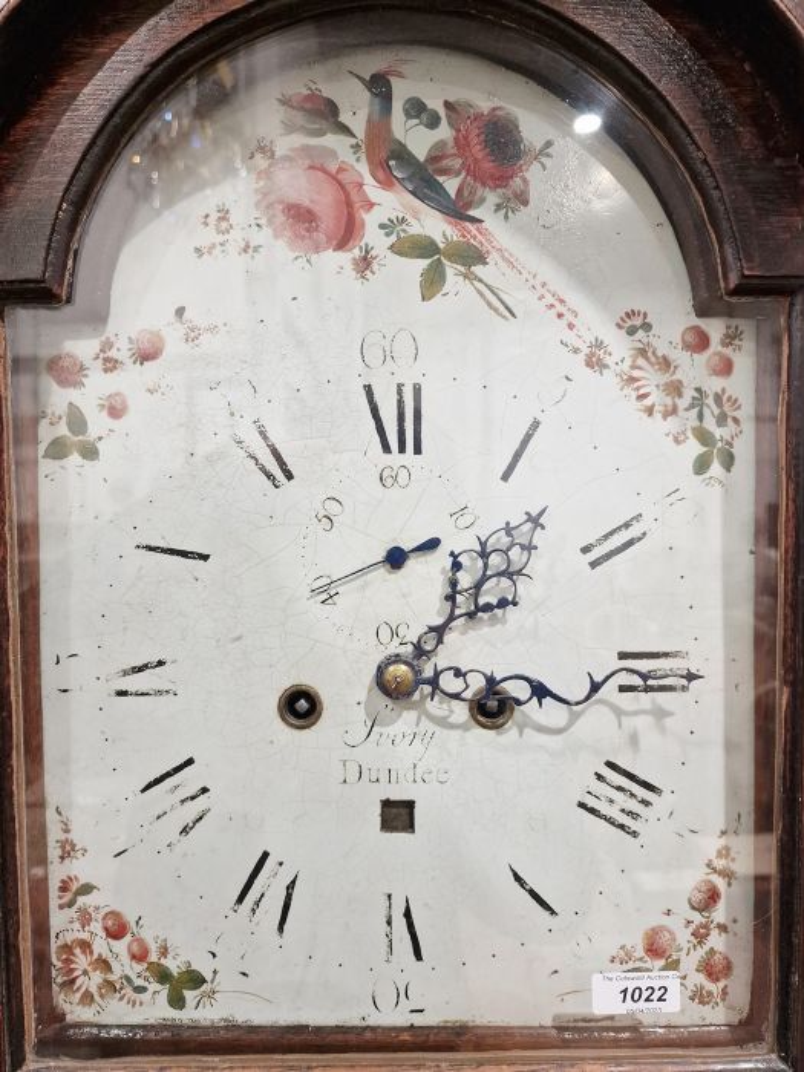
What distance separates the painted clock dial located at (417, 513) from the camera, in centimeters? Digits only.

66.7

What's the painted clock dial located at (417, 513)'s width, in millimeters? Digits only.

325

